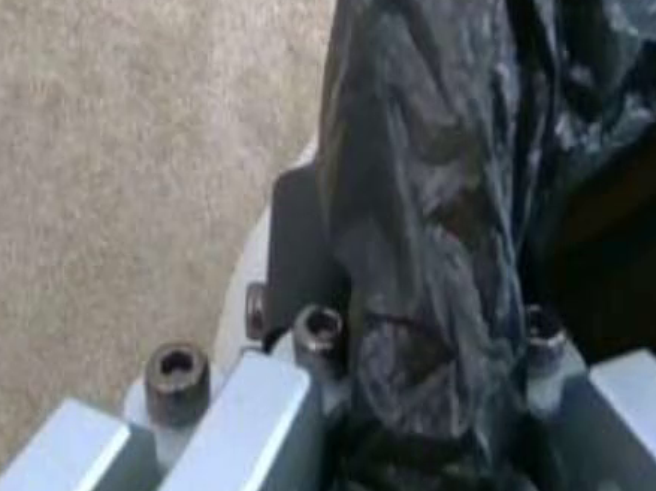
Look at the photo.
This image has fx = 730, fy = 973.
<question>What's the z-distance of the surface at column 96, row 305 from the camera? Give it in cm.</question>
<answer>Approximately 40.2 cm.</answer>
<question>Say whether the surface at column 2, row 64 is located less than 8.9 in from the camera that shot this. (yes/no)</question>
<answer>No</answer>
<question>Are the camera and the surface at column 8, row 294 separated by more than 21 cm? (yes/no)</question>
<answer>Yes</answer>
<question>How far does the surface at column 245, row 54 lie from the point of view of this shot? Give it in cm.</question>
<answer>The surface at column 245, row 54 sits about 49.0 cm away.</answer>
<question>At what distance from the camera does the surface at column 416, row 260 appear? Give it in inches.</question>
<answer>Estimated at 3.7 in.</answer>
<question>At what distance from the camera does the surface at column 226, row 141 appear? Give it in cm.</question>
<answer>Close to 46.8 cm.</answer>
